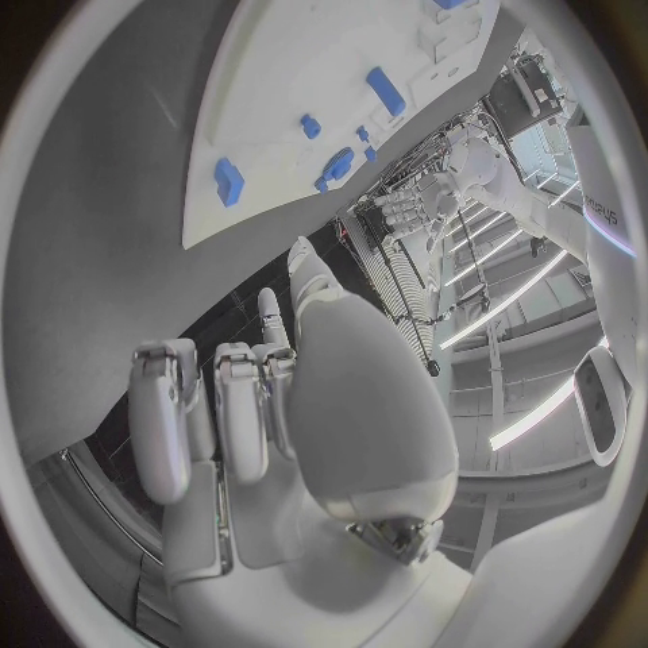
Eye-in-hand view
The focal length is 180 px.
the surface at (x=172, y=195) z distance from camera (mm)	102
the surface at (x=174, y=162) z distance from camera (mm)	82
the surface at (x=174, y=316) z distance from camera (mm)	288
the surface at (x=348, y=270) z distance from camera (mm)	1133
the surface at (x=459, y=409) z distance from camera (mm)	2422
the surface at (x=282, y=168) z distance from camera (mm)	184
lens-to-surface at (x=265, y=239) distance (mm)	369
